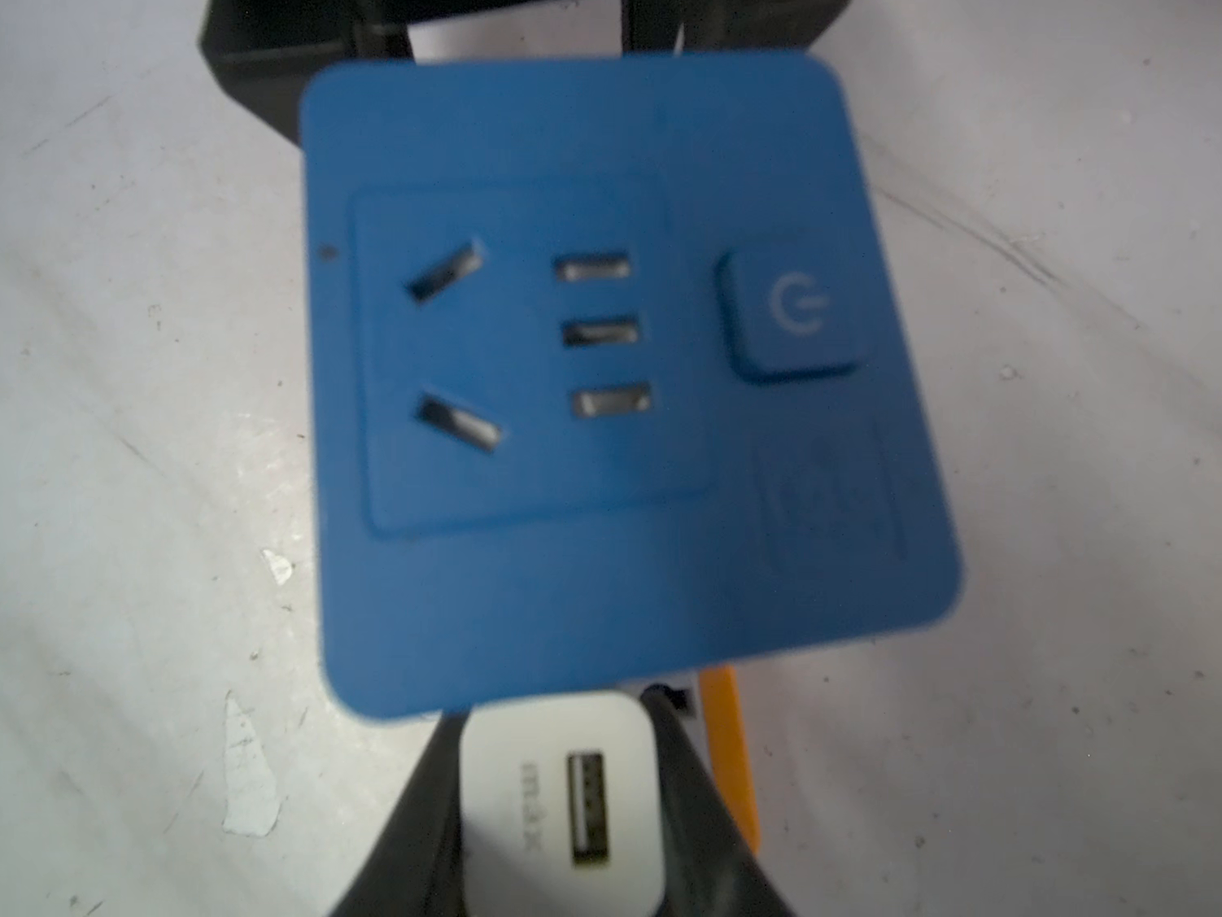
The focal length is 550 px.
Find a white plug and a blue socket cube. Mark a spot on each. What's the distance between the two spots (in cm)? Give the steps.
White plug: pixel (556, 777), depth ≈ 7.4 cm
Blue socket cube: pixel (618, 381), depth ≈ 6.0 cm
Difference in the image plane ≈ 4.9 cm
Depth difference = 7.4 - 6.0 = 1.4 cm
Distance = √(difference in the image plane² + depth difference²) = √(4.9² + 1.4²) = 5.1 cm
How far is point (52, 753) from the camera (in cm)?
13.2
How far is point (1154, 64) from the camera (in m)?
0.161
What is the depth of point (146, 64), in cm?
16.0
